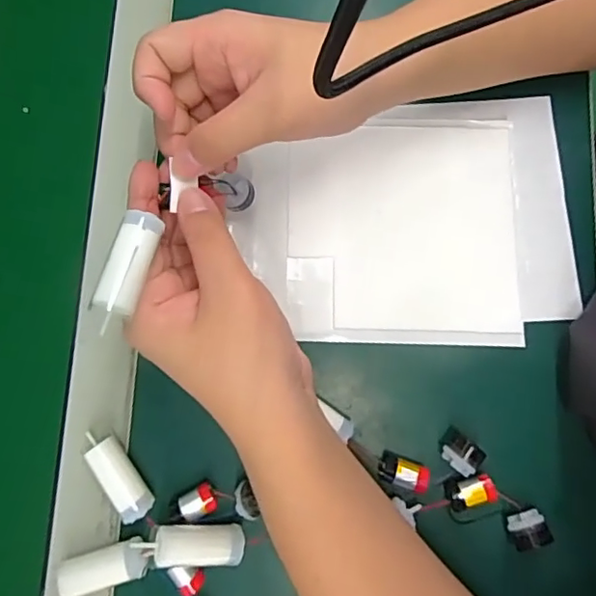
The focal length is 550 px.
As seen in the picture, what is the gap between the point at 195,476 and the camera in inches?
14.18

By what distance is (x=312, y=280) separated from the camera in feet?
1.191

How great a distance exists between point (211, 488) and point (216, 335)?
0.438 ft

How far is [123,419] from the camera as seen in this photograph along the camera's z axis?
365mm

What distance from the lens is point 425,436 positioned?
1.197 ft

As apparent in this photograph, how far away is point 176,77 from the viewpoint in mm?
283

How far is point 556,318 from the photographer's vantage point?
1.192 ft

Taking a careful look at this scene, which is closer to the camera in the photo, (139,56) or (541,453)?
(139,56)

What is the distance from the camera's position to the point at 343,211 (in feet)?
1.200

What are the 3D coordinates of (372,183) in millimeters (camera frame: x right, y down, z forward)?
(50, -77, 367)

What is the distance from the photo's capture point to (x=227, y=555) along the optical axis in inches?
13.42

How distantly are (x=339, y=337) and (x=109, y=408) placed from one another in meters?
0.153

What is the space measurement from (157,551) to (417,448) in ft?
0.530

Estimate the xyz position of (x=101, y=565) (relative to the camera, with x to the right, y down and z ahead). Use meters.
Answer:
(-0.113, 0.151, 0.341)

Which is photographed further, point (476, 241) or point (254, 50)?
point (476, 241)

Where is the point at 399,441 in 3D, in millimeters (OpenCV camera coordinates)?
(62, 86, 362)

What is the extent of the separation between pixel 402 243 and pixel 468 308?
2.30 inches

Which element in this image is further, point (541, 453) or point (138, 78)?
point (541, 453)

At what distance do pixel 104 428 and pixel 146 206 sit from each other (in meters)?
0.155

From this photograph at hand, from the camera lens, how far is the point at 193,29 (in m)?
0.264

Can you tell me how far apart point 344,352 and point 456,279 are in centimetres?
8.8
